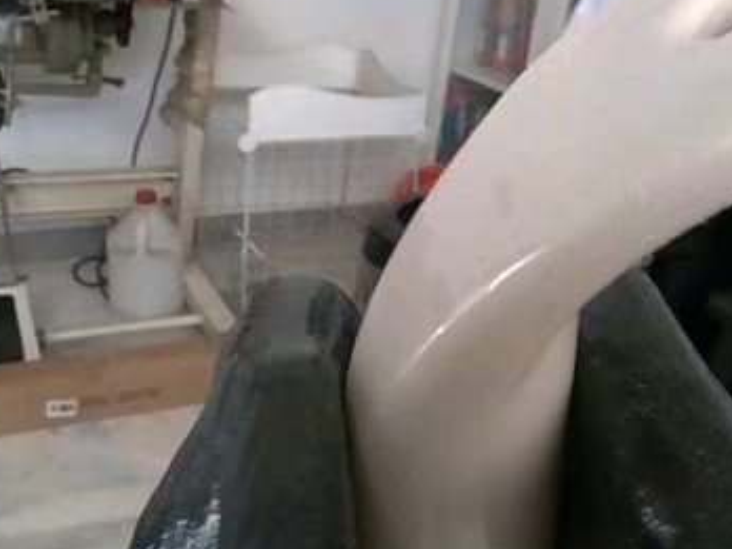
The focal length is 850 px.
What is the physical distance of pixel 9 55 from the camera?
1.433 meters

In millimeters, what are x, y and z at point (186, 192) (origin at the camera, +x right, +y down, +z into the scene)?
(-357, -163, 1653)

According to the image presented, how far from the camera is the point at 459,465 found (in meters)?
0.067

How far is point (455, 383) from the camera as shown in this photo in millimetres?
63

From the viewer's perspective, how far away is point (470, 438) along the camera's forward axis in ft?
0.215

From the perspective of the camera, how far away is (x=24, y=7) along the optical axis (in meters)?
1.380

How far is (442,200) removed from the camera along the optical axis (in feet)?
0.229

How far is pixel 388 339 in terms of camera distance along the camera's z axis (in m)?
0.067

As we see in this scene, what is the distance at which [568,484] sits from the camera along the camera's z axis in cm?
7.0

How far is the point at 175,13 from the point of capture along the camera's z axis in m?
1.540
